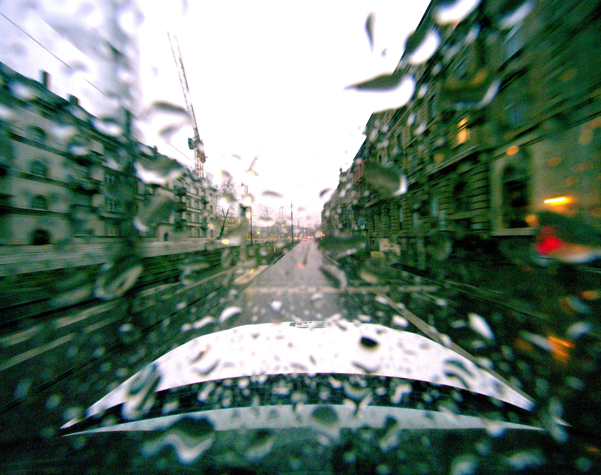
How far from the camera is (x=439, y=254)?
16.6 meters

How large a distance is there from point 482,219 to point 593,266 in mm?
5407

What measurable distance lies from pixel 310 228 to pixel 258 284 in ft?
190

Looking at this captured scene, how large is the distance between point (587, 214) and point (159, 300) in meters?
14.0

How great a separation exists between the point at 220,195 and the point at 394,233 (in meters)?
53.2

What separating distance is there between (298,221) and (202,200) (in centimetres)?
2291

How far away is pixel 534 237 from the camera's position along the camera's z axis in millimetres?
10448

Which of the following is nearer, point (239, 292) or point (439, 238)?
point (239, 292)

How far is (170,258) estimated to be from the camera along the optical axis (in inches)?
809

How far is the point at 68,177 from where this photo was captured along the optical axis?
77.9 feet

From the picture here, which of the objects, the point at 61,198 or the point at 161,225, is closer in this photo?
the point at 61,198

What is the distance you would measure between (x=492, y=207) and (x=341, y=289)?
11511mm

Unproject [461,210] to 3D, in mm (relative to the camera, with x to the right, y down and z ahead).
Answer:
(10970, -1805, 15750)

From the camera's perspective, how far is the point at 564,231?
28.8 feet

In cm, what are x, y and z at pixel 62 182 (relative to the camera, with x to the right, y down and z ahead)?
(-2499, -542, 2317)

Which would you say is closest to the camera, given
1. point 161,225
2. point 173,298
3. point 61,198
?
point 173,298

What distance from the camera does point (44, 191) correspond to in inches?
853

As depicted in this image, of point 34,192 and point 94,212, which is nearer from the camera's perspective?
point 34,192

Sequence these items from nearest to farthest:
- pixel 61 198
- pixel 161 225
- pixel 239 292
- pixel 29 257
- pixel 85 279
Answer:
pixel 239 292
pixel 85 279
pixel 29 257
pixel 61 198
pixel 161 225

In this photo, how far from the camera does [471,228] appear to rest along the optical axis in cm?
1652

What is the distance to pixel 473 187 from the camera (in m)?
13.8

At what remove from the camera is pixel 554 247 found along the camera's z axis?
29.2ft

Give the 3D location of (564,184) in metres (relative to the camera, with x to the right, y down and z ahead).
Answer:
(10.43, -2.04, 9.03)
